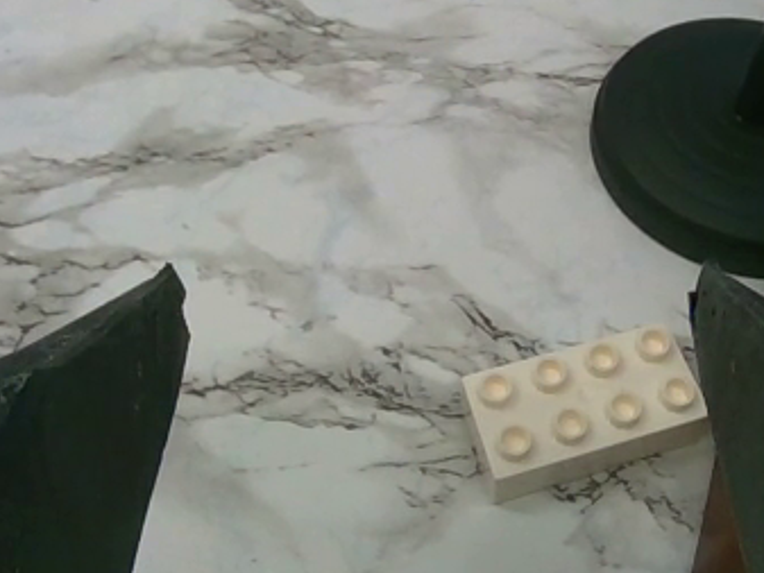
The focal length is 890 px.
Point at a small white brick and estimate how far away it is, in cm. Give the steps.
Position in the image: (565, 415)
Edges: (568, 350), (603, 470)
Apparent size = √((603 - 568)² + (470 - 350)²) = 125 px
Physical size ≈ 3.4 cm
Depth = focal length · physical size / apparent size = 890 · 3.4 / 125 = 24.2 cm
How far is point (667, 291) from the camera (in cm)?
29.3
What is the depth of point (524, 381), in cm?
25.1
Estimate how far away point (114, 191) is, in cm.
31.5
